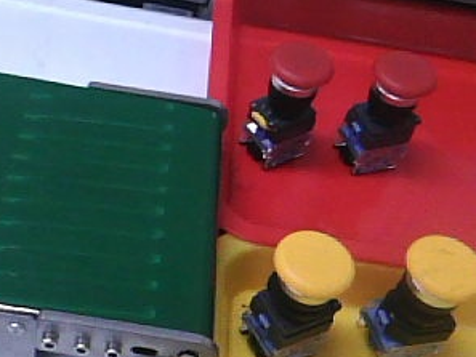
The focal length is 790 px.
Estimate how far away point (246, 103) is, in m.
0.541
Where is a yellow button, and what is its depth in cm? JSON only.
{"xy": [313, 263], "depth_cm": 36.3}
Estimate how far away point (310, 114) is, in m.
0.480
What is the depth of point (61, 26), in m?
0.579
